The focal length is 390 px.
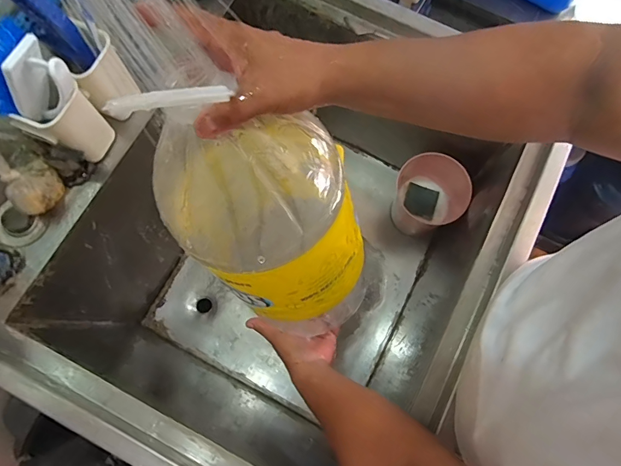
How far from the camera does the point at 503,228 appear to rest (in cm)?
54.0

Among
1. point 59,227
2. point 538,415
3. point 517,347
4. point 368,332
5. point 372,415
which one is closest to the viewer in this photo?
point 538,415

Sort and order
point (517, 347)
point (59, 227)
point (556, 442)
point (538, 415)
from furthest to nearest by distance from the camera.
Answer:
point (59, 227)
point (517, 347)
point (538, 415)
point (556, 442)

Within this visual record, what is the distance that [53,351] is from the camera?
527 millimetres

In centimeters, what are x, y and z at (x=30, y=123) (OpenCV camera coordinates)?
(-32.5, -12.8, 47.5)

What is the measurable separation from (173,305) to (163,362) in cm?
13.1

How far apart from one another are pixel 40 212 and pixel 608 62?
0.65m

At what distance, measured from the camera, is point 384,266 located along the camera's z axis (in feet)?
3.10

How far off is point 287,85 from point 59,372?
1.569ft

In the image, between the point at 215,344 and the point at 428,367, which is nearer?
the point at 428,367

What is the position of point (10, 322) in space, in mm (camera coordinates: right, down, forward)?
(-401, 121, 548)

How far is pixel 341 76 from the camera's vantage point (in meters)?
0.30

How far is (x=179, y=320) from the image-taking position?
0.92 m

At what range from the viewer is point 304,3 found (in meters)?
0.64

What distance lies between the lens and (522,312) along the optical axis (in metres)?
0.37

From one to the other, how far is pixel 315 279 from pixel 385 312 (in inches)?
20.76

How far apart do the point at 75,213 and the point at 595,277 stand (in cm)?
62.2

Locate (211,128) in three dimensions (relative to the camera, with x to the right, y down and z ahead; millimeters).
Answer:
(-74, -79, 298)

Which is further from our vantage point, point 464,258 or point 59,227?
point 464,258

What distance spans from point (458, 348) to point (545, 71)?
347 millimetres

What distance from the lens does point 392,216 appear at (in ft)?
3.05

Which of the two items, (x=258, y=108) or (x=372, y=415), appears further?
(x=372, y=415)

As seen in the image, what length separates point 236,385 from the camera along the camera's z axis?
88.0 cm
